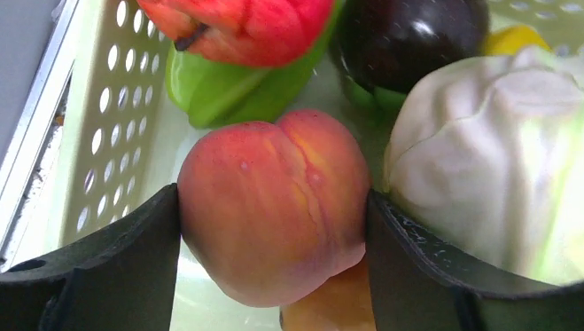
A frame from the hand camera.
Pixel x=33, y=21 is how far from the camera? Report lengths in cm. Roughly 20.8 centimetres.
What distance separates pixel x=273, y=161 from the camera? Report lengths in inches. I'd say 4.8 inches.
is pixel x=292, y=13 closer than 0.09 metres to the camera no
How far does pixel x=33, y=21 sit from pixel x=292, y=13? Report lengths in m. The distance is about 0.168 metres.
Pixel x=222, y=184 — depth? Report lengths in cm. I'd say 12.0 centimetres.
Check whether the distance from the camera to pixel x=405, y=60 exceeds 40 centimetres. no
